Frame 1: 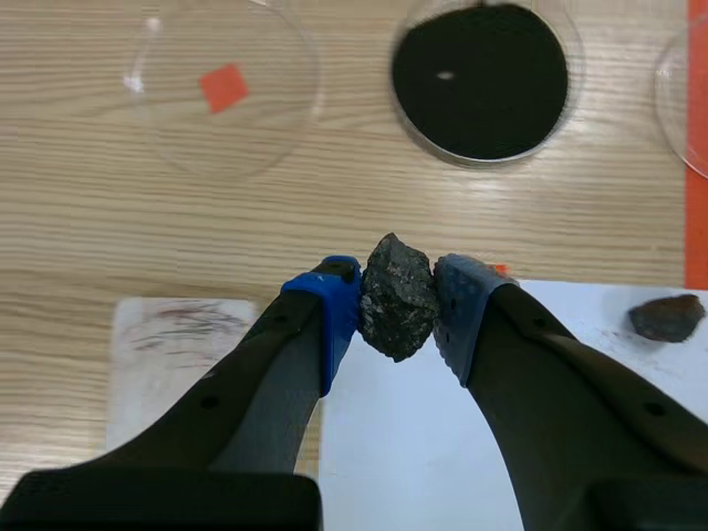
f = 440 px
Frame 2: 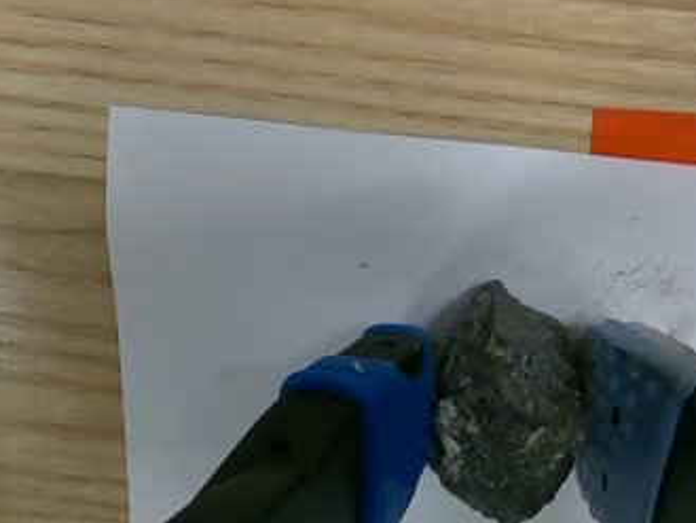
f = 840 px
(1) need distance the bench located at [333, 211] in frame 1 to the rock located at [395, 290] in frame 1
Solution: 9.8 centimeters.
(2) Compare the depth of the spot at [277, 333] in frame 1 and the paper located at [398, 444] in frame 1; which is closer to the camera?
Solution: The spot at [277, 333] in frame 1.
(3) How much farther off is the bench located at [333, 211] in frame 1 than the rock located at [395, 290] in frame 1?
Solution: 8.9 centimeters.
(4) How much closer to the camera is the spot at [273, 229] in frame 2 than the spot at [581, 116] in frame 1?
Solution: 9.4 centimeters.
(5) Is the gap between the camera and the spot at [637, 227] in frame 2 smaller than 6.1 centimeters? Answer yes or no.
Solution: No.
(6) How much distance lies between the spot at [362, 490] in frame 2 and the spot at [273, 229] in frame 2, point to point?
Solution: 3.8 centimeters.
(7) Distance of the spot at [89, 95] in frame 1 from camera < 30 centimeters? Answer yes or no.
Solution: Yes.
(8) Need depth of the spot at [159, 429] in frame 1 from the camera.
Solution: 6.9 centimeters.
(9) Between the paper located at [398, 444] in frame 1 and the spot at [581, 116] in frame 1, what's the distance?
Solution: 18.0 centimeters.
